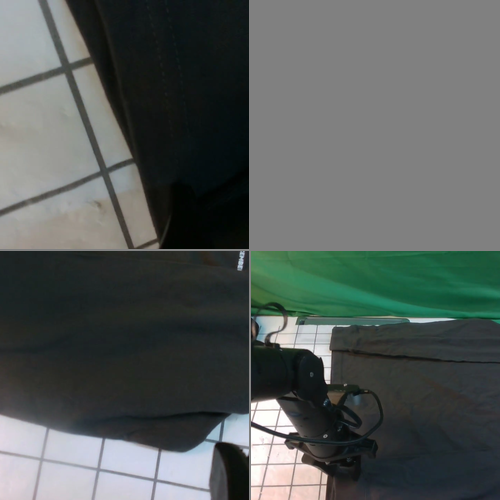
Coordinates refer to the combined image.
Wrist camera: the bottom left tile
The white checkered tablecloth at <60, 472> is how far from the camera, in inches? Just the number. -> 11
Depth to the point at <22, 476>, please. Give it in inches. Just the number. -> 11
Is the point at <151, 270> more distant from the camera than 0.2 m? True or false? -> true
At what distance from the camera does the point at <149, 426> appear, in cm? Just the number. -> 27
